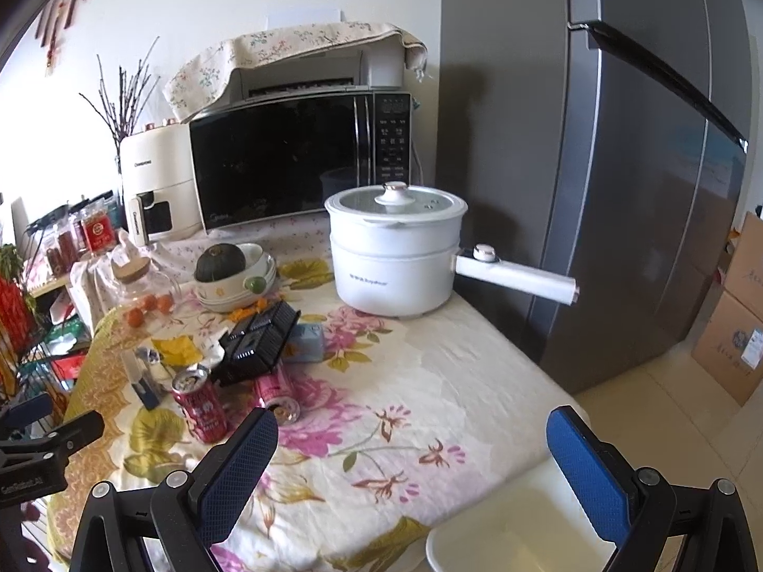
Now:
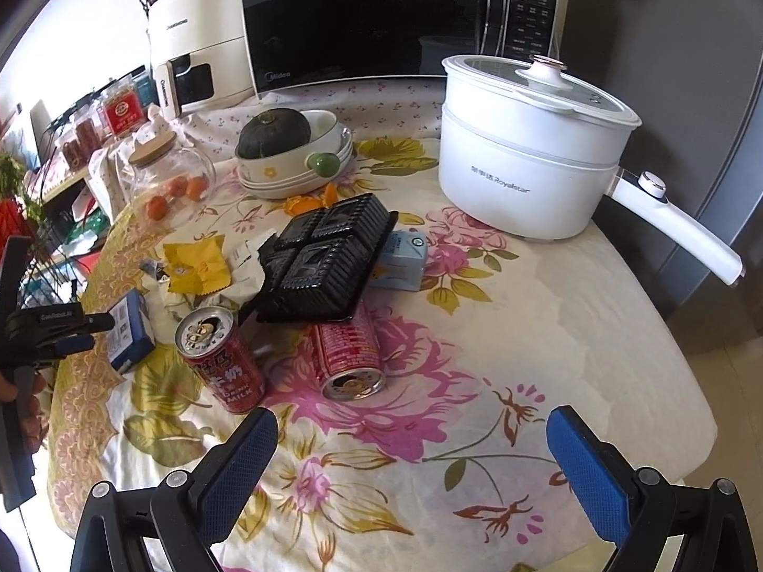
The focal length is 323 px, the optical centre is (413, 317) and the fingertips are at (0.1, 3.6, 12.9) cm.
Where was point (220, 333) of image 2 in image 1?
[200, 381]
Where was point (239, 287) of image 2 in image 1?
[209, 359]
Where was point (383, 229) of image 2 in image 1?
[292, 321]
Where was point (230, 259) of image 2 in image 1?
[199, 348]
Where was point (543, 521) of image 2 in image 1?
[419, 486]
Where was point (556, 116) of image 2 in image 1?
[390, 229]
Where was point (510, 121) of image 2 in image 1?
[365, 239]
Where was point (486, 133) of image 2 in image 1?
[354, 250]
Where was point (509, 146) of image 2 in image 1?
[368, 255]
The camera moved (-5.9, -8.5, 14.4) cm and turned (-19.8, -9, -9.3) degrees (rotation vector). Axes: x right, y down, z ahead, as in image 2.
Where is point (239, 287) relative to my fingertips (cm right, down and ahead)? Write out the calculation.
In image 1: (209, 359)
Lens distortion: too large to triangulate
Estimated depth ≈ 21.7 cm
Right of the camera ≈ -13.1 cm
Down from the camera ≈ -2.3 cm
Offset = (right, down, depth) - fingertips = (-13.1, -2.3, 21.7) - (0.1, 3.6, 12.9) = (-13.2, -5.9, 8.8) cm
Between the fingers? no
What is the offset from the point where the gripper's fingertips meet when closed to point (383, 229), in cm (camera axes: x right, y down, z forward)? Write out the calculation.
In image 1: (292, 321)
Lens distortion: small
Corrected for the turn = (292, 321) rotated by (19.8, 9, 9.3) degrees = (352, 191)
Shift in y = 191 - 229 = -38 px
Pixels from centre = 191 - 317 = -126 px
Depth = (focal length × move down - pixels from centre × move ahead) / shift = (323 × (-8.5) - (-126) × 14.4) / (-38) = (-2745.5 - (-1814.4)) / (-38) = -931.1 / (-38) = 24.5 cm
Right of the camera ≈ -2.4 cm
Down from the camera ≈ -6.8 cm
Offset = (right, down, depth) - fingertips = (-2.4, -6.8, 24.5) - (0.1, 3.6, 12.9) = (-2.5, -10.4, 11.6) cm
Between the fingers? no
